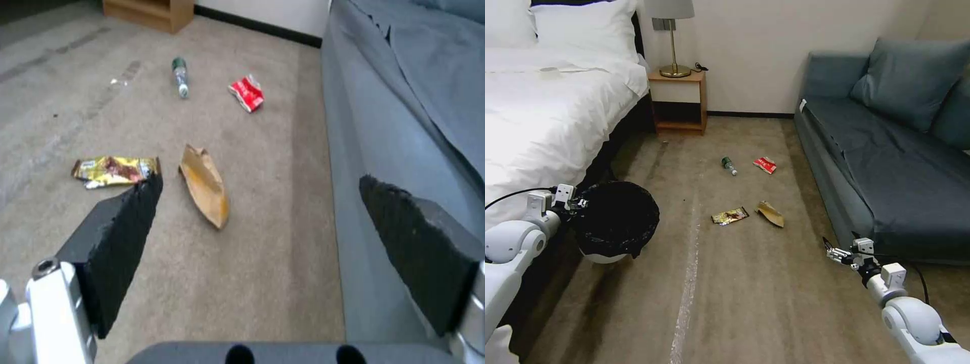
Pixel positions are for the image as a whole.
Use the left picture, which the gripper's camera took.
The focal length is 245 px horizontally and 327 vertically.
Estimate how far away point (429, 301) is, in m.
0.085
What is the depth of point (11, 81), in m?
0.791
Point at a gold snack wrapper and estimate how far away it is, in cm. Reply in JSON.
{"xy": [113, 169], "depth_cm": 58.8}
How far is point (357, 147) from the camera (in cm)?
51.2
